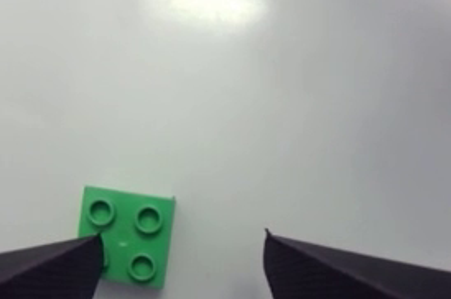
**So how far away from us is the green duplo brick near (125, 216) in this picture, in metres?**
Its depth is about 0.122 m.

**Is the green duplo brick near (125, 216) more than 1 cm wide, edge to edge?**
Yep

